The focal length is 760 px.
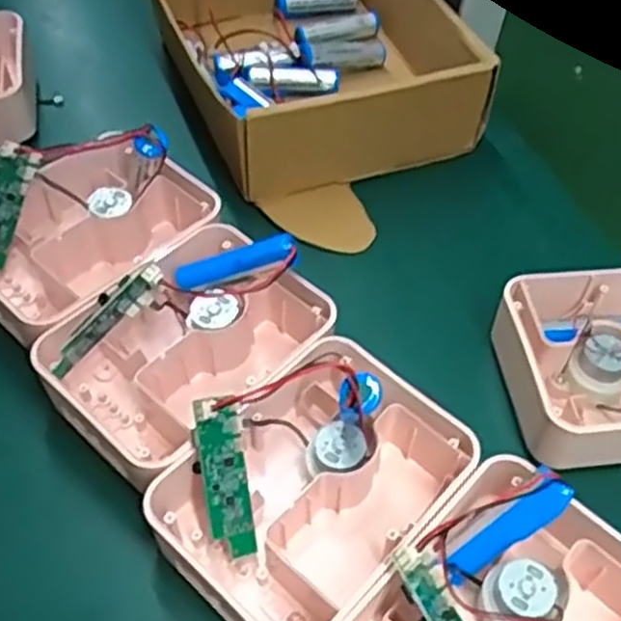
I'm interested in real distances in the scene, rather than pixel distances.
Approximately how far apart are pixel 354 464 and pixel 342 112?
22.7cm

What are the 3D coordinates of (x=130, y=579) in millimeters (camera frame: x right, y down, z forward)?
(-81, 121, 350)

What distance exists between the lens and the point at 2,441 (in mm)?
383

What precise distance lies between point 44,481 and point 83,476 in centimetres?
1.8

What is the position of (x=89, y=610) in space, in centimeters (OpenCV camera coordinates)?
(-9.8, 13.3, 34.4)

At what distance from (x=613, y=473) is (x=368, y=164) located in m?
0.246

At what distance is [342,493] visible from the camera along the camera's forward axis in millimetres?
366

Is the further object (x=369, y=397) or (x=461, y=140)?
(x=461, y=140)

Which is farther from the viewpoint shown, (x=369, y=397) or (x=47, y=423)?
(x=47, y=423)

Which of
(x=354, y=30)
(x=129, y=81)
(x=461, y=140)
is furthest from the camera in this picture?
(x=129, y=81)

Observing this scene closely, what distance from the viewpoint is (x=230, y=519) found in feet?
1.102

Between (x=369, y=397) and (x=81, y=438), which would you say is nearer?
(x=369, y=397)

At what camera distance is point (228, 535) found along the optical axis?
334 mm

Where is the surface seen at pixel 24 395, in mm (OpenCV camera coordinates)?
(-145, 43, 396)

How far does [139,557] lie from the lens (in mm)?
354

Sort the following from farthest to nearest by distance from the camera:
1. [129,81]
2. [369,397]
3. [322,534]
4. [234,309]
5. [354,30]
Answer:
[129,81], [354,30], [234,309], [322,534], [369,397]

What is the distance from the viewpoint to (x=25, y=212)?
17.47 inches

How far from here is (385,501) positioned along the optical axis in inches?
14.45

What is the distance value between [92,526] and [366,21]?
425 mm

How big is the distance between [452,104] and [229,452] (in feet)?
0.902

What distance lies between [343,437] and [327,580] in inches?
2.68

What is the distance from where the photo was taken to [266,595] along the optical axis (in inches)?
13.28

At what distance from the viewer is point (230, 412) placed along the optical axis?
13.62 inches
